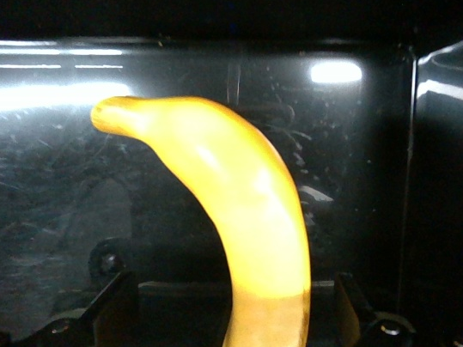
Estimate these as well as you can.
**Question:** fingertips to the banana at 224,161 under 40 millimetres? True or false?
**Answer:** false

